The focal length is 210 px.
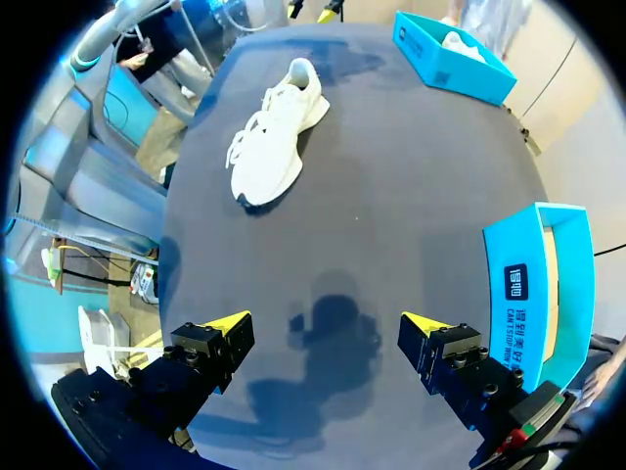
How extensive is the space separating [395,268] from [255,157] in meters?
0.279

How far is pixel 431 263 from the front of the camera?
0.983 ft

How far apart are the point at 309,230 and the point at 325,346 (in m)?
0.181

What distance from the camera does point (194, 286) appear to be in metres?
0.311

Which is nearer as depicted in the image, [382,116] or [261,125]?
[261,125]

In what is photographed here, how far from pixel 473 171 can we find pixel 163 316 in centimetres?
70.5

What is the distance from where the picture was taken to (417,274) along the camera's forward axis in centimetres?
29.8

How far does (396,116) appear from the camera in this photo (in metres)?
0.365

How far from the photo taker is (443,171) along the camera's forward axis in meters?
0.333

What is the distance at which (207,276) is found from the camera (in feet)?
1.029

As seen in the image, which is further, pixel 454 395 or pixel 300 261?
pixel 300 261

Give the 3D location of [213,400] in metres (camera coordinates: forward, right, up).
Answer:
(0.262, -0.219, -0.310)

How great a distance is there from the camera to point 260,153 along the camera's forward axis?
29.2cm

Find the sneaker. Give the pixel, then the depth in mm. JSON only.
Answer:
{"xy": [271, 138], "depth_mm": 292}

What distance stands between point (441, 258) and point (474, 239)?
85mm

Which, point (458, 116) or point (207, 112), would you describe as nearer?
point (458, 116)

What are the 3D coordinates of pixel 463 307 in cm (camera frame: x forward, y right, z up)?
(28.0, 23.0, -11.3)

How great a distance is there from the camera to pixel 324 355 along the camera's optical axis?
0.279m
